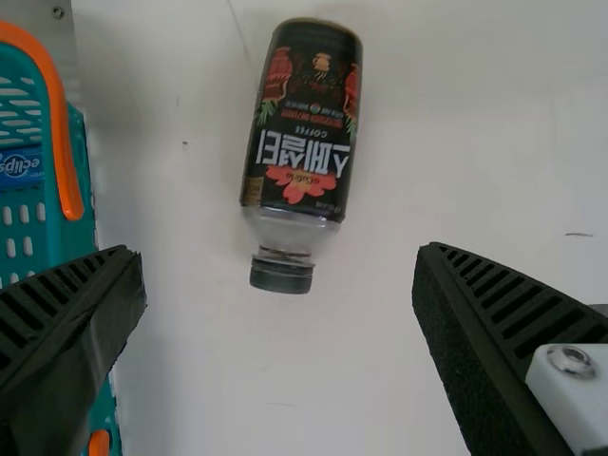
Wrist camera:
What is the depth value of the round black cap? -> The depth is 22.4cm.
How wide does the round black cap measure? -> I'd say 1.8cm.
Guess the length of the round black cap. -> About 3.7cm, I think.
